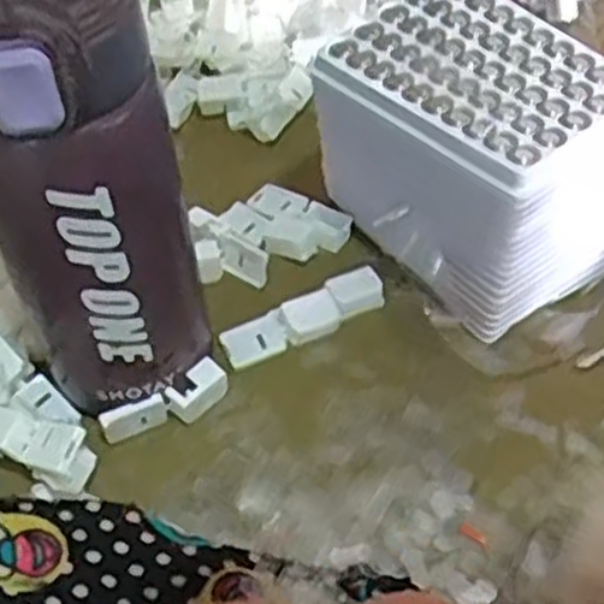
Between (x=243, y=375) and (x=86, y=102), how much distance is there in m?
0.16

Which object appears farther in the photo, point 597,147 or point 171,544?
point 597,147

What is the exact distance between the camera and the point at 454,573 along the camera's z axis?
1.103 ft

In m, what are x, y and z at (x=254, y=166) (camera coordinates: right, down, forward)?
(-0.026, -0.076, 0.521)

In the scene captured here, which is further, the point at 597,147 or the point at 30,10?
the point at 597,147

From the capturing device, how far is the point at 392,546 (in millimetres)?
346

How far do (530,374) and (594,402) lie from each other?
31 millimetres

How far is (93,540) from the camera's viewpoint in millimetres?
330

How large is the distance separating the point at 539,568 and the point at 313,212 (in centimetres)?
22.2

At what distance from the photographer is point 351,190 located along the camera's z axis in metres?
0.45

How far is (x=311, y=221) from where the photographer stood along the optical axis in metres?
0.47

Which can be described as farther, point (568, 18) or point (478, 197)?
point (568, 18)

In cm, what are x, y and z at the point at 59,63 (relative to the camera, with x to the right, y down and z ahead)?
(-6.9, -6.8, 26.8)

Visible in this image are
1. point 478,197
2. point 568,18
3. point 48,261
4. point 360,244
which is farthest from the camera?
point 568,18

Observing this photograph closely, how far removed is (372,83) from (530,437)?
0.17 m

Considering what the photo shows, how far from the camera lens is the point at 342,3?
22.28 inches

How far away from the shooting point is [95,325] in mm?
352

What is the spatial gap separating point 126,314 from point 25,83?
0.11m

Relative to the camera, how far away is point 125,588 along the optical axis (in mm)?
322

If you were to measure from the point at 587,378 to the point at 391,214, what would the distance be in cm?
11.8

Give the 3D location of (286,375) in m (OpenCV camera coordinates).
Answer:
(-0.007, 0.034, 0.411)

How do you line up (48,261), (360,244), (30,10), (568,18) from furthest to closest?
(568,18) → (360,244) → (48,261) → (30,10)

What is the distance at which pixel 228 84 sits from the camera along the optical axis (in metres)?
0.54
